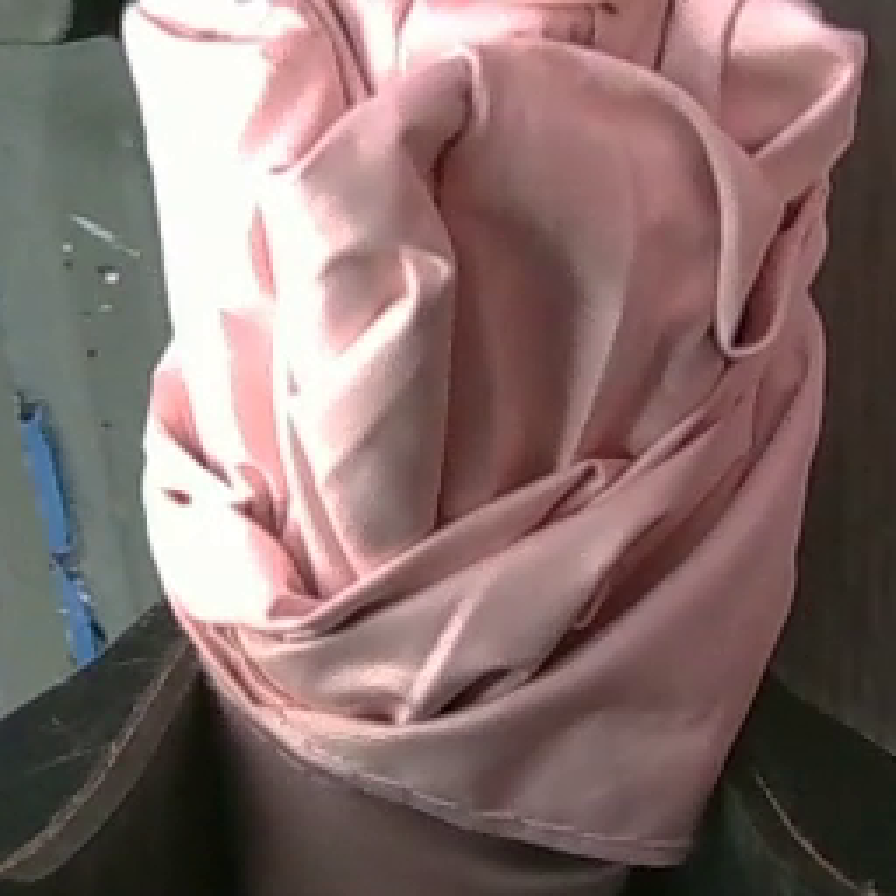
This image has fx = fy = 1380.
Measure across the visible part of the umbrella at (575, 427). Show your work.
Real size: about 4.6 cm
Opposite edges: (148, 427), (817, 427)
Apparent size = 817 - 148 = 669 px
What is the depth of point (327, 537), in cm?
8.6
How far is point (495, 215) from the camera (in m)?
0.080
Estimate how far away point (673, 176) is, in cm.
8.1
